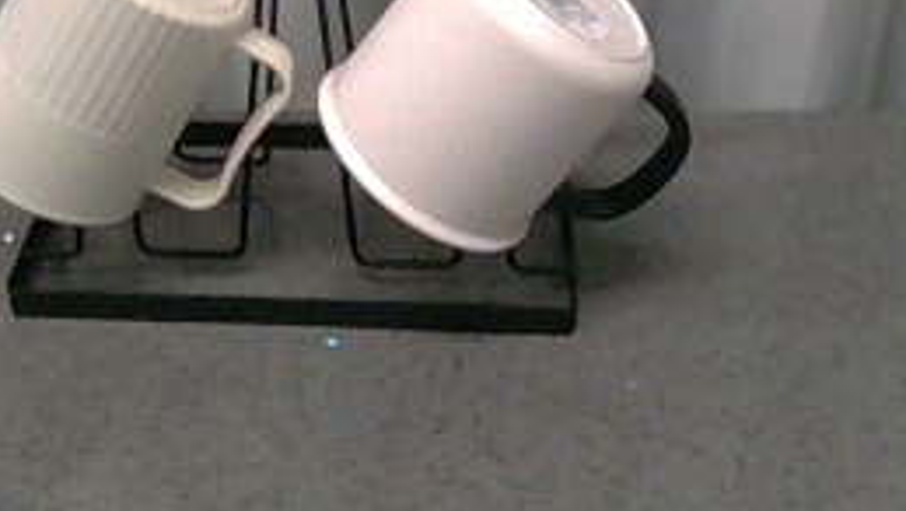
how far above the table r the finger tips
Approximately 0.281 m.

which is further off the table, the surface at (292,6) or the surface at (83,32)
The surface at (83,32).

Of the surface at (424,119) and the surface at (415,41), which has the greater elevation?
The surface at (415,41).

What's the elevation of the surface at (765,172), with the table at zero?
Approximately 0.000 m.

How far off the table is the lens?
Approximately 0.351 m.

